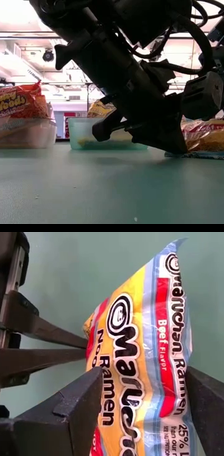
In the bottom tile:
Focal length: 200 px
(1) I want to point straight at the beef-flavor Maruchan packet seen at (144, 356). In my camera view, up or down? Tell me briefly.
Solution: Go up.
